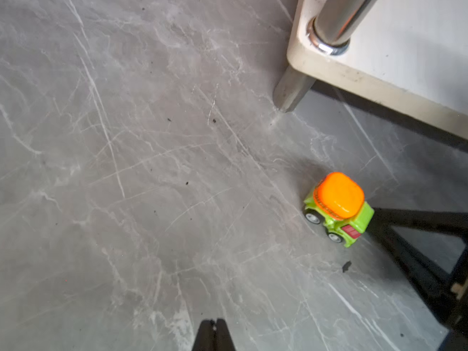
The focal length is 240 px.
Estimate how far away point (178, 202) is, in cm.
18.0
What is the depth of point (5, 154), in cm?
16.9
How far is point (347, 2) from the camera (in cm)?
13.3
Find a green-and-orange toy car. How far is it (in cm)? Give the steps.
Position in the image: (337, 208)
Opposite edges: (314, 187), (365, 230)
Apparent size = sqrt((365 - 314)^2 + (230 - 187)^2) = 67 px
Real size ≈ 4.6 cm
Depth = focal length * real size / apparent size = 240 * 4.6 / 67 = 16.5 cm
